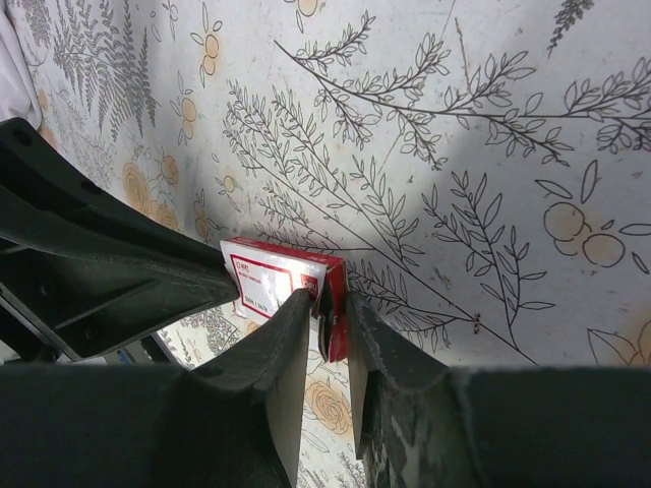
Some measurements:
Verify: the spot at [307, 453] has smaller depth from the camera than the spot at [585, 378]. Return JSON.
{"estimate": false}
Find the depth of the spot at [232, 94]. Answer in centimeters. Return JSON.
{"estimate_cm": 16.6}
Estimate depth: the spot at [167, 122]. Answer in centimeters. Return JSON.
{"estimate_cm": 20.9}
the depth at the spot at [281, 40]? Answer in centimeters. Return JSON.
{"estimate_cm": 13.9}
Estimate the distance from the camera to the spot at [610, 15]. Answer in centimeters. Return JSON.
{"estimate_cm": 7.9}
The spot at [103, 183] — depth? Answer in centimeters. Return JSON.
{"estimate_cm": 30.2}
